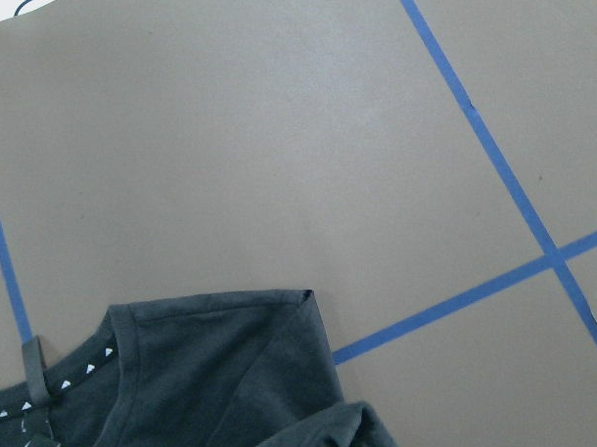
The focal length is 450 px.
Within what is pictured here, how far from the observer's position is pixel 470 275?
33.0 centimetres

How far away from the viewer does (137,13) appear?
16.22 inches

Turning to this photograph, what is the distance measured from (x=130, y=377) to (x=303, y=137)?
0.745 feet

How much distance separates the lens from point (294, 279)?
0.344 metres

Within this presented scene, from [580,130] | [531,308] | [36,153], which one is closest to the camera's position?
[531,308]

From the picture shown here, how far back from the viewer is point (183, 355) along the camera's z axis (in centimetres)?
33.7

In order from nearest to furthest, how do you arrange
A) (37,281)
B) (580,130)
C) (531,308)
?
(531,308) → (580,130) → (37,281)

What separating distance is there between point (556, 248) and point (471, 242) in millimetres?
60

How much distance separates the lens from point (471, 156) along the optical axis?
34.9 cm

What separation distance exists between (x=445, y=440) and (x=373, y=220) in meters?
0.162

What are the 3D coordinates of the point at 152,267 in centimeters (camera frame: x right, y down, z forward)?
(-11.6, 3.5, 35.9)

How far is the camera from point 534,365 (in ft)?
1.023

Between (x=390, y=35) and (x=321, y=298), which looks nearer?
(x=321, y=298)

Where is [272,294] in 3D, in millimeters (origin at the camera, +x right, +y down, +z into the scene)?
(-20, 54, 341)

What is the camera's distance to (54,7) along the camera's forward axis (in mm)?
423

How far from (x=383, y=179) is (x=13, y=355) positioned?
1.053 ft

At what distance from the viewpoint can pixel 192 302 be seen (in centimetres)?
34.8

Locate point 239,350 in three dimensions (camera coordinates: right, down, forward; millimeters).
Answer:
(-44, 94, 335)

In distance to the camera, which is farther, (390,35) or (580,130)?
(390,35)

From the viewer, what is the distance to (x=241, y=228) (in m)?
0.357

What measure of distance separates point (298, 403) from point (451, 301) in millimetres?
132

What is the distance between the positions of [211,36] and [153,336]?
0.258 metres
